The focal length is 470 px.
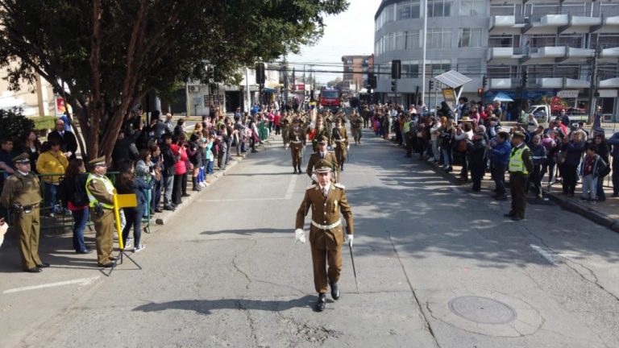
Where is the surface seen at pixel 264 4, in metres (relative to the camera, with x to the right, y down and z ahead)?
(-0.89, -3.39, 9.40)

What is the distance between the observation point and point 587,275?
259 inches

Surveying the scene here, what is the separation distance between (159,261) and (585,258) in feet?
21.9

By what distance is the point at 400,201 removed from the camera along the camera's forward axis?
11078 millimetres

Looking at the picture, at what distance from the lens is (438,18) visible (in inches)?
1954

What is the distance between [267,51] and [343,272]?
7.98 metres

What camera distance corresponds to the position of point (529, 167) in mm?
9328

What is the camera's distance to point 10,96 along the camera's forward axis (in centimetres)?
2527

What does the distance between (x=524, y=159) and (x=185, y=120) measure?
109 feet

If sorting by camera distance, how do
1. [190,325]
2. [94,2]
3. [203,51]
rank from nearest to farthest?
1. [190,325]
2. [94,2]
3. [203,51]

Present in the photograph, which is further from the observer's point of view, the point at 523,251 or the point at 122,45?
the point at 122,45

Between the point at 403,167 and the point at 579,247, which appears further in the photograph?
the point at 403,167

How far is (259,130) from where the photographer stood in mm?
25203

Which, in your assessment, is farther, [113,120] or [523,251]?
[113,120]

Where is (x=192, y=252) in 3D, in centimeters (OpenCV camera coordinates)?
(-197, 132, 788)

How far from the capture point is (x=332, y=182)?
6.14 m

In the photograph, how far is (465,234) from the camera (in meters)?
8.48

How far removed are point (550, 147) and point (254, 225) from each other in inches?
320

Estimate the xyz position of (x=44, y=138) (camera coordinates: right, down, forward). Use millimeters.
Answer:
(-13611, -1844, 24156)

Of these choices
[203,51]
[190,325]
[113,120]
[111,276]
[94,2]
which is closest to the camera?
[190,325]

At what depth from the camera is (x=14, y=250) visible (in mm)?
8070

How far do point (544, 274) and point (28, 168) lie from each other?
25.3 ft

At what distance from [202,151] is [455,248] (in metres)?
8.45
